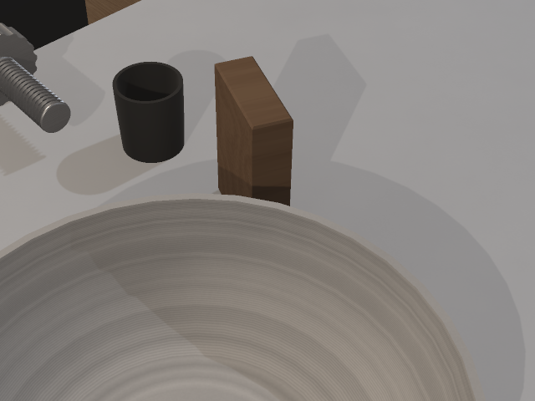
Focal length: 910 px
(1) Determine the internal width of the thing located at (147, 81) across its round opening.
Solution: about 2.8 cm
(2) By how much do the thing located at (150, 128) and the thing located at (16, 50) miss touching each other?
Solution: about 2.1 cm
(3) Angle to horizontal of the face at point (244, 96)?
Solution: about 0 degrees
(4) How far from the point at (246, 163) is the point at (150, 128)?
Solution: about 7.1 cm
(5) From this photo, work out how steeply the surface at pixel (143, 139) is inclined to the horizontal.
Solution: about 88 degrees
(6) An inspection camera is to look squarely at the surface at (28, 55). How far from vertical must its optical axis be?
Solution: about 90 degrees
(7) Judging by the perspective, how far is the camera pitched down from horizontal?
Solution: about 44 degrees
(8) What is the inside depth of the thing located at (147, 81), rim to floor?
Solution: about 2.7 cm
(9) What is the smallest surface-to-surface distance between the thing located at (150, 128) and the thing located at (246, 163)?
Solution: about 2.9 cm
